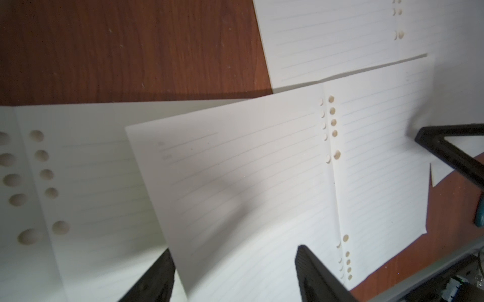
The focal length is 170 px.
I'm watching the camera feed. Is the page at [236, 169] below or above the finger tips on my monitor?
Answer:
above
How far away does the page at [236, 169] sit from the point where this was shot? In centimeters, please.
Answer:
12.4 cm
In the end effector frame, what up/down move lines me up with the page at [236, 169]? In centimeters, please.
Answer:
2.2 cm up
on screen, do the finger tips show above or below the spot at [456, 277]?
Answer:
above
